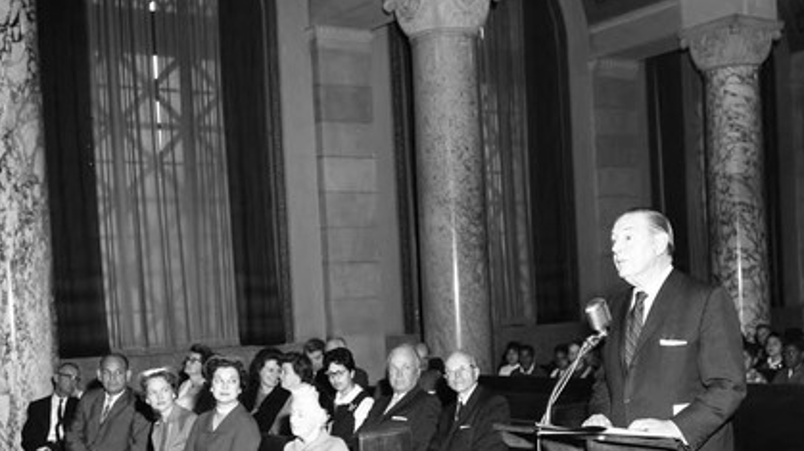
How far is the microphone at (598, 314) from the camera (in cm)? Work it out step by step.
Opposite edges: (593, 298), (606, 336)
True span across the view ≈ 13.3 cm
Span in pixels = √((606 - 593)² + (336 - 298)²) = 40 px
Focal length ≈ 1090 px
Distance from the camera = focal length × true span / span in pixels = 1090 × 13.3 / 40 = 362.4 cm
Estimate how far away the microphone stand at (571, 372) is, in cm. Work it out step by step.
Opposite edges: (595, 334), (540, 425)
True span across the view ≈ 37.0 cm
Span in pixels = √((595 - 540)² + (425 - 334)²) = 106 px
Distance from the camera = focal length × true span / span in pixels = 1090 × 37.0 / 106 = 380.5 cm
